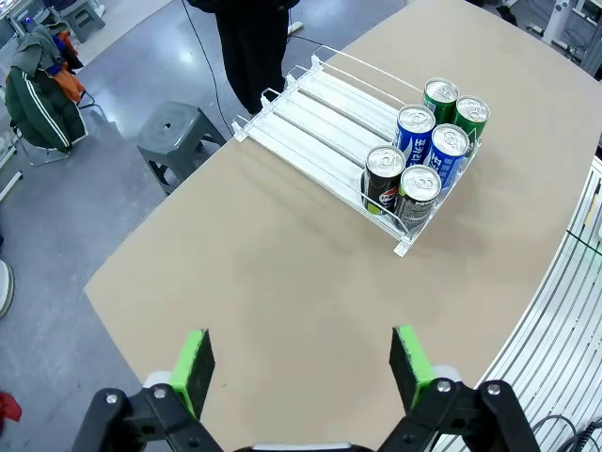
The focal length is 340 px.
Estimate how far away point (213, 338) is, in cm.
48.6
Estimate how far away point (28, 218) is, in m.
1.782
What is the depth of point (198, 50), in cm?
217.5
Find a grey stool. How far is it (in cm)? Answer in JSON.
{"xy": [167, 141], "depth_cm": 126.4}
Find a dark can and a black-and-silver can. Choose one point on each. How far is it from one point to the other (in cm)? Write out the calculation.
Dark can: pixel (415, 118), depth ≈ 42.4 cm
Black-and-silver can: pixel (420, 181), depth ≈ 40.6 cm
Offset in the image plane ≈ 9.0 cm
Depth offset = 42.4 - 40.6 = 1.8 cm
Total distance = √(offset in the image plane² + depth offset²) = √(9.0² + 1.8²) = 9.2 cm
